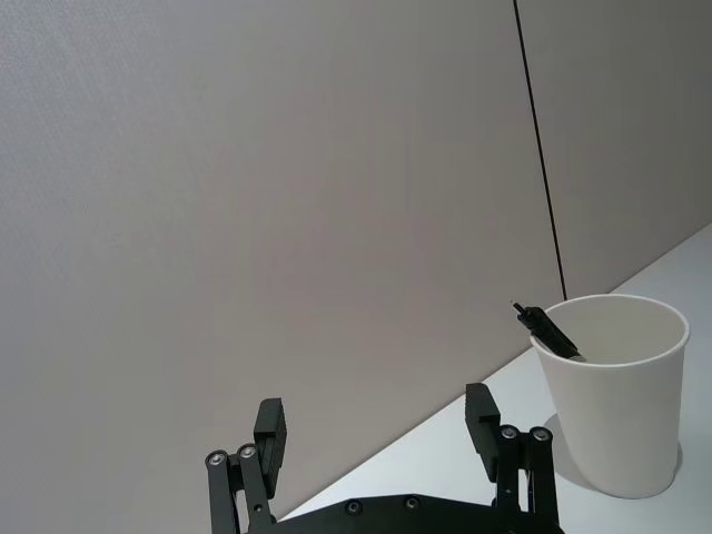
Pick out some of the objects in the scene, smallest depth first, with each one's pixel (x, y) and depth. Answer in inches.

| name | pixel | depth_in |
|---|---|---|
| white paper cup | [619, 408] | 10.1 |
| black pen | [534, 319] | 11.6 |

